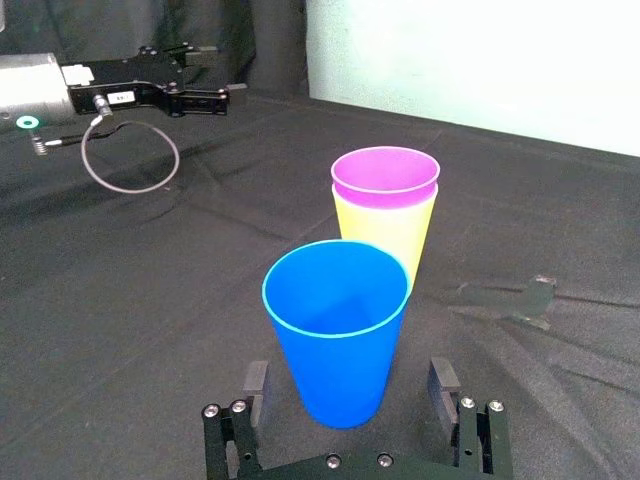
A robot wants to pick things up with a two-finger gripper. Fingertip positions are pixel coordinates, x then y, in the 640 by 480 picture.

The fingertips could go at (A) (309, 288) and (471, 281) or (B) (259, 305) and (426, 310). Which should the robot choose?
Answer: B

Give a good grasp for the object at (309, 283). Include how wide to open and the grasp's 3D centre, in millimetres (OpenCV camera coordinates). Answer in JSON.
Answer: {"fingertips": [[250, 332], [427, 323]], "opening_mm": 85, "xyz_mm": [7, 39, 188]}

